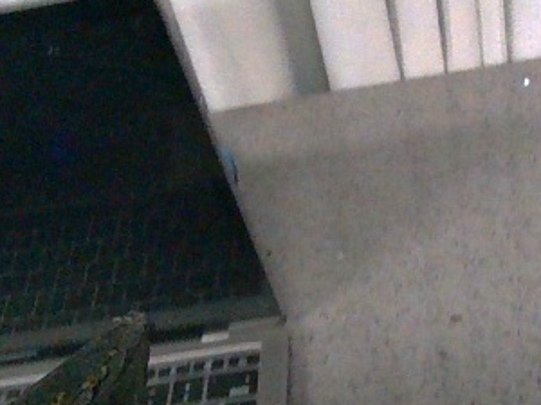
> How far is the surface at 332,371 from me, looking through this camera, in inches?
14.9 in, roughly.
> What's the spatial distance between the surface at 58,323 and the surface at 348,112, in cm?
Somewhere around 26.2 cm.
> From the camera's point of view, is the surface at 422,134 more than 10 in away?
yes
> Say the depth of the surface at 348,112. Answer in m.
Roughly 0.553 m.
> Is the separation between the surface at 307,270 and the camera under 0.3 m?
no
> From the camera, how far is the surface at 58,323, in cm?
Somewhere near 41.2 cm.
